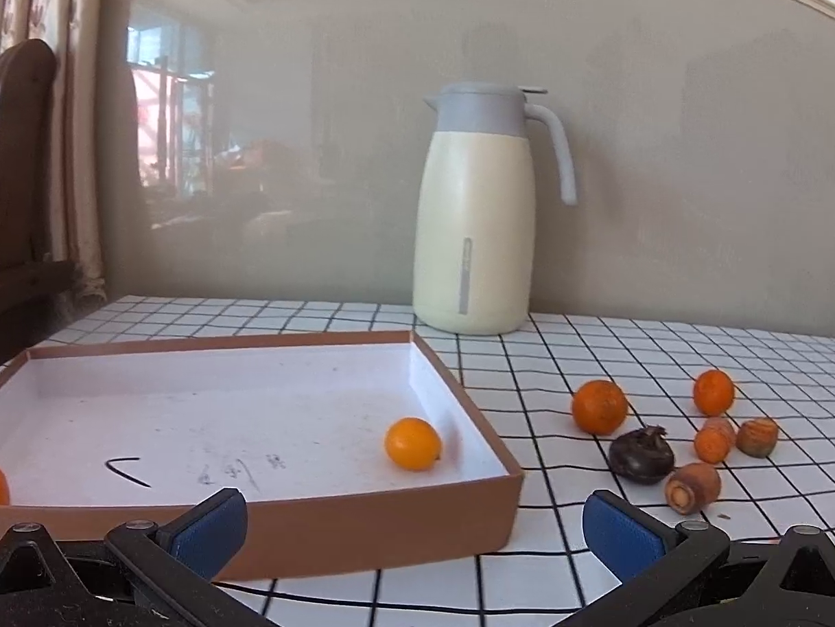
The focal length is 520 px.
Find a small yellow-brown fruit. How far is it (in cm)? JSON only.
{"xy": [693, 485], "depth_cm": 25.9}
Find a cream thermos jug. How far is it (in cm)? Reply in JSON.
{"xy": [476, 210], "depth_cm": 50.5}
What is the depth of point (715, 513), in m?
0.269
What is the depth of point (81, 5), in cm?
48.3
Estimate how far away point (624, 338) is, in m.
0.573
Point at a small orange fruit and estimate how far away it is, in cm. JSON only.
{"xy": [411, 442], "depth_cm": 30.0}
